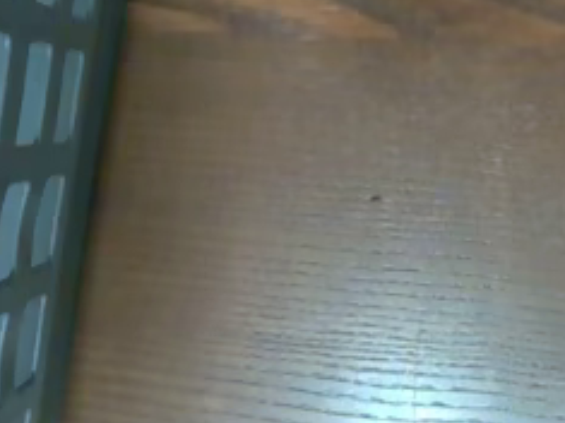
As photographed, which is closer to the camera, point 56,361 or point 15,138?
point 15,138

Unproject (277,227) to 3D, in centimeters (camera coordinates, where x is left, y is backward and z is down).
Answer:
(0.1, -28.0, 0.6)

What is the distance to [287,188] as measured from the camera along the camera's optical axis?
0.912ft

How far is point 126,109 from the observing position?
290 millimetres

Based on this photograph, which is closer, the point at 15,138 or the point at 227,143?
the point at 15,138

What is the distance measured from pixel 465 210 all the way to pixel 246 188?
0.252ft

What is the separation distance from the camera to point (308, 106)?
0.897ft

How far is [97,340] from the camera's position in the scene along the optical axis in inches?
11.83

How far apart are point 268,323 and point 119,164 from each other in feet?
0.252

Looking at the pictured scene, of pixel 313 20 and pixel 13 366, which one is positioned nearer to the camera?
pixel 13 366

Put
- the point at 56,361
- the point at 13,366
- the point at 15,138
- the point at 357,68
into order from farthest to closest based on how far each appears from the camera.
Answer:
1. the point at 56,361
2. the point at 357,68
3. the point at 13,366
4. the point at 15,138

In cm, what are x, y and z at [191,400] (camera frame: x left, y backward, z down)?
(3.2, -29.4, 6.9)

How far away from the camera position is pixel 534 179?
25.5 centimetres

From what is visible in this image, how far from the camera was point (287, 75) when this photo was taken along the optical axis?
0.901ft

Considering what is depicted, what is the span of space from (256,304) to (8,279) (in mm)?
85

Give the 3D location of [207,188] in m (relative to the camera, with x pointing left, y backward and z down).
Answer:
(0.025, -0.285, -0.008)

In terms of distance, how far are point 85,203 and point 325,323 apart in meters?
0.092

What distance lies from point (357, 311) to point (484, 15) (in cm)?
11.1

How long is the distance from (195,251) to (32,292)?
59 millimetres

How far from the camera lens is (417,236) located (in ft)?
0.878

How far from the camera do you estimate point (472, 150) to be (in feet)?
0.853

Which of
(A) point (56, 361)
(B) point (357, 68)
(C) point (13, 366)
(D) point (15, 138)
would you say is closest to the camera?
(D) point (15, 138)

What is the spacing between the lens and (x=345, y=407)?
0.279 m
